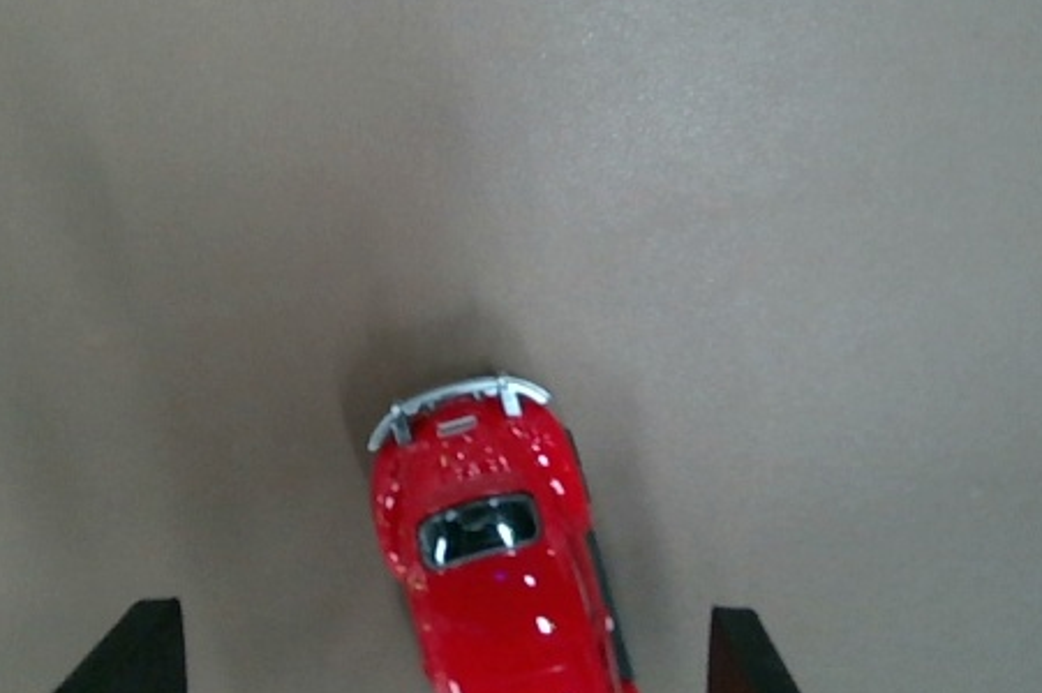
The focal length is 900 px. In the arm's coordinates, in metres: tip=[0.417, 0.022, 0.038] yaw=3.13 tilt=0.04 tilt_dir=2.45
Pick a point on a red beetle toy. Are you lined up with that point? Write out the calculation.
Red beetle toy: pixel (509, 636)
Spot straight below the gripper: (456, 599)
Error right in the picture ≈ 0.011 m
Error up in the picture ≈ -0.007 m
Picture right, in the arm's axes = (cos(yaw), sin(yaw)) = (cos(3.13), sin(3.13)) = (-1.000, 0.012)
Picture up, in the arm's axes = (-sin(yaw), cos(yaw)) = (-0.012, -1.000)
Move = error right × picture right + error up × picture up = 0.011 × (-1.000, 0.012) + (-0.007) × (-0.012, -1.000) = (-0.011, 0.007) m
New position = tip + move = (0.417, 0.022) + (-0.011, 0.007) = (0.406, 0.029) m
Distance to move = √((-0.011)² + 0.007²) = 0.013 m
Lined up (within 0.02 m)? 0.013 < 0.02, so yes
